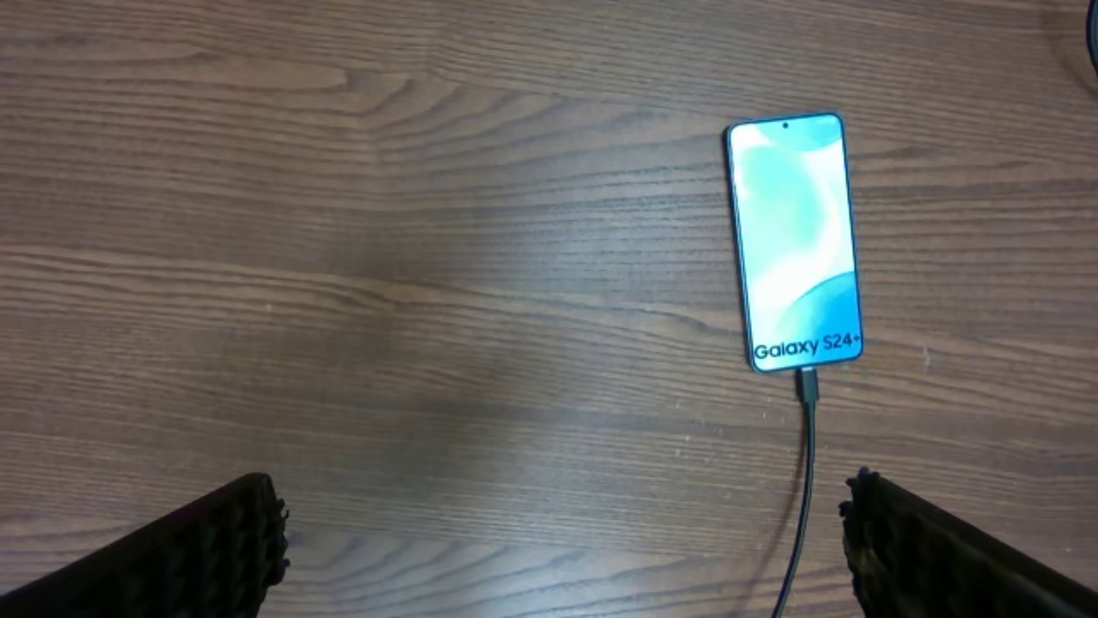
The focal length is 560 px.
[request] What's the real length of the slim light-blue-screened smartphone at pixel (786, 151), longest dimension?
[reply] Estimated 15.5 cm.
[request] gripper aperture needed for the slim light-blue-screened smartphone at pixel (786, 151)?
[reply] Around 7.3 cm across.
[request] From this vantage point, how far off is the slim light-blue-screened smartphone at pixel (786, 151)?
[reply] 34.4 cm from the camera.
